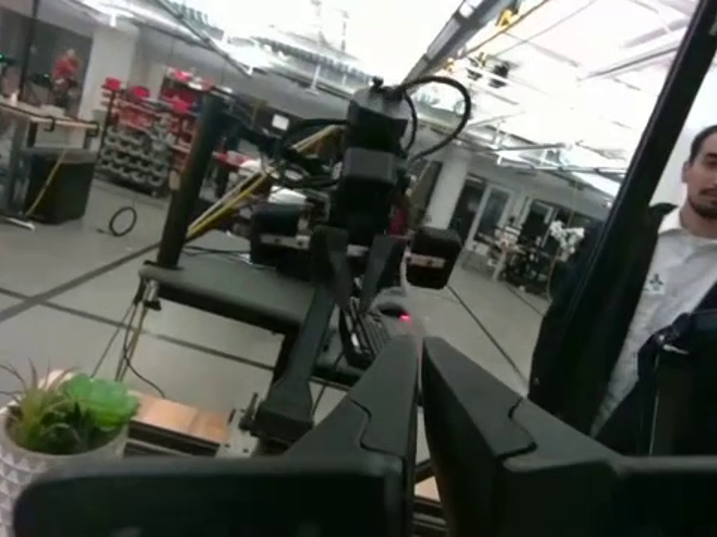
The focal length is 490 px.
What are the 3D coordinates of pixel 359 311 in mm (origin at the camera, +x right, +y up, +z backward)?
(1, -35, -394)

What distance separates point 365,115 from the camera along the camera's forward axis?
43.6 centimetres

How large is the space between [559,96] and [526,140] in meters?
0.475

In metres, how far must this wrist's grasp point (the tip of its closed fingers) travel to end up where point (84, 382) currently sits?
0.622

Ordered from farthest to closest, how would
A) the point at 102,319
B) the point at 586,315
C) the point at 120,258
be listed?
the point at 120,258
the point at 102,319
the point at 586,315

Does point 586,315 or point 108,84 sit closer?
point 586,315

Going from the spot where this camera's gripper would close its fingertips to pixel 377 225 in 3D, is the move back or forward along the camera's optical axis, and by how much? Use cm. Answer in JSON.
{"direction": "forward", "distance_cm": 32.0}

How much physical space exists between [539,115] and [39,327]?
167.08 inches

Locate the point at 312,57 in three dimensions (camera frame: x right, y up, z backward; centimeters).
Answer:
(-41.8, 196.6, -452.3)

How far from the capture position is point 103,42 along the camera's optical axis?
4.500 metres

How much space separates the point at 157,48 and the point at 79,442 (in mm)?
4805

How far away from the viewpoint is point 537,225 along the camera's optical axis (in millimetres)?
4687

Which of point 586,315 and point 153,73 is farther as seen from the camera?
point 153,73

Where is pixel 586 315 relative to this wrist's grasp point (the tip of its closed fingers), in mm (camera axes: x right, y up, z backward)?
(289, -42, -520)

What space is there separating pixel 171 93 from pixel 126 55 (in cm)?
50.6

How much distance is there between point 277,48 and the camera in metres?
4.526

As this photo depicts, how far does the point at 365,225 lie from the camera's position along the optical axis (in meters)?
0.430

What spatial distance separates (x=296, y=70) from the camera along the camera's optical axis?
4.556 meters

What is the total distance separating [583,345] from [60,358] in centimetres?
223.4

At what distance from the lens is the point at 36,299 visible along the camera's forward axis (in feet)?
8.480

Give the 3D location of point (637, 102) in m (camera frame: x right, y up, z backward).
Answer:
(2.518, 1.504, -4.254)

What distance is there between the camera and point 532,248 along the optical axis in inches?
185.93

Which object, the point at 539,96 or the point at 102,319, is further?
the point at 539,96

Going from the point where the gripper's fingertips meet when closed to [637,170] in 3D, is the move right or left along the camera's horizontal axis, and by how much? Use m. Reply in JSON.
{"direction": "right", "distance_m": 0.314}

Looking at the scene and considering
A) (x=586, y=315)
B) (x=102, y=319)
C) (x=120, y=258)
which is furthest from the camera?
(x=120, y=258)

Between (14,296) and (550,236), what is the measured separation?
427.3 centimetres

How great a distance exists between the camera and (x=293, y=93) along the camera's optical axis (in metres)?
4.591
